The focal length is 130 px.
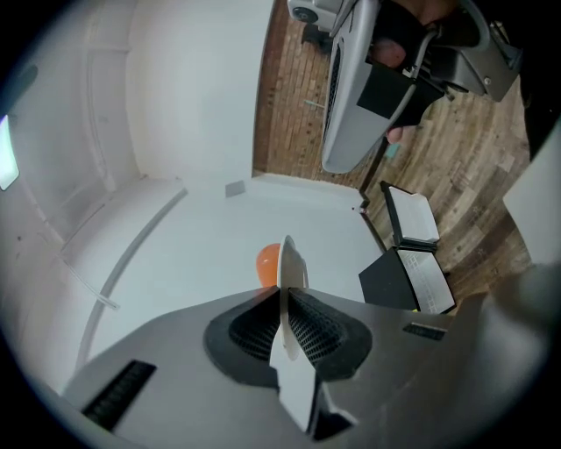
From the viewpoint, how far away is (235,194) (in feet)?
4.421

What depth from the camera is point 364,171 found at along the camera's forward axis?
4.488 ft

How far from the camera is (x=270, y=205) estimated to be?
129.3 centimetres

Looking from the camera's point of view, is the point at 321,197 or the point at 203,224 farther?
the point at 321,197

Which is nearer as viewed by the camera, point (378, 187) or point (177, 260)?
point (177, 260)

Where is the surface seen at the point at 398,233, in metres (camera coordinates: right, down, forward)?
(0.608, 0.060, 0.558)

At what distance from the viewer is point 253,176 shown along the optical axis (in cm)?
139.3

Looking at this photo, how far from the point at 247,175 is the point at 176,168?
884mm

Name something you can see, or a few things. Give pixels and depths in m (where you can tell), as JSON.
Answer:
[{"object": "plate", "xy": [287, 260]}, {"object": "food", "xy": [266, 260], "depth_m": 0.144}]

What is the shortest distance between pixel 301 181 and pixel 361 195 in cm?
75.7

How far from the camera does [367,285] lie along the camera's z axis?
0.706 m

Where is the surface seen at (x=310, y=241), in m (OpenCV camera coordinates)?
(0.229, 0.152, 1.017)

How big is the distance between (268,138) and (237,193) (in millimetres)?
652

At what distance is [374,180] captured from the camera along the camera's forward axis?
134.7cm

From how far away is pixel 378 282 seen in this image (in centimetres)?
62.9

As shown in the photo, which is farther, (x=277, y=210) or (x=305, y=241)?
(x=277, y=210)

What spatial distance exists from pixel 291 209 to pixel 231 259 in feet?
2.425

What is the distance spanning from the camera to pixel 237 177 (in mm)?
1336
